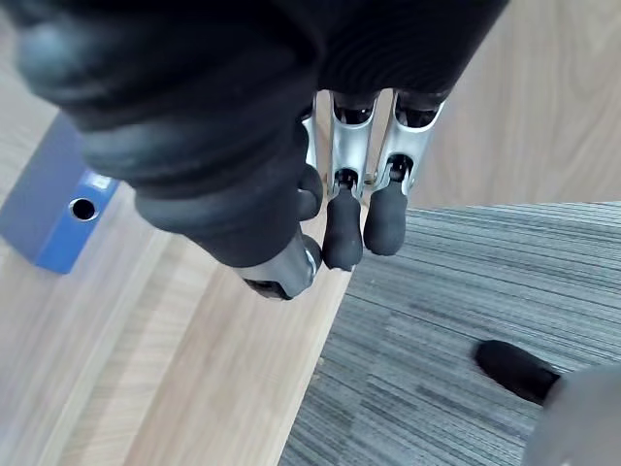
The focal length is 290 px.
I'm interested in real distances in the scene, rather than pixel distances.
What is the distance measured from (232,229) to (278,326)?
612mm

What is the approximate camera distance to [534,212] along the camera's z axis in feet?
1.86

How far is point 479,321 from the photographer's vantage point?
1.776 ft

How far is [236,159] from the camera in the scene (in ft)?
0.20

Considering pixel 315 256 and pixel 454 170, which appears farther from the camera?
pixel 454 170

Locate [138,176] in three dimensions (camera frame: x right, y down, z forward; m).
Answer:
(-0.033, -0.014, 0.060)

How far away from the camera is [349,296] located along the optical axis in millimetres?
681

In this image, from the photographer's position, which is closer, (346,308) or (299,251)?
(299,251)

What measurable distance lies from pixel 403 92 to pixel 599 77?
378 mm

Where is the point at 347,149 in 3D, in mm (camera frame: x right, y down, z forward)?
(19, -40, 123)

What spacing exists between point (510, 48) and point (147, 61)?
392mm

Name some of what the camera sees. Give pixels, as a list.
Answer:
- blue folder (58, 209)

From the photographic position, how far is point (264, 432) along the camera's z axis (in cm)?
59.3

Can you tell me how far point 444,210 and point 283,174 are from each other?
67.0cm

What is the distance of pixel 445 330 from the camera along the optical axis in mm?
562

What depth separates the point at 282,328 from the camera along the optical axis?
652mm

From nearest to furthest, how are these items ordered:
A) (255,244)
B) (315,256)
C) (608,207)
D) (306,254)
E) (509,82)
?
1. (255,244)
2. (306,254)
3. (315,256)
4. (509,82)
5. (608,207)

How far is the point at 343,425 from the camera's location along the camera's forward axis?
0.58 meters
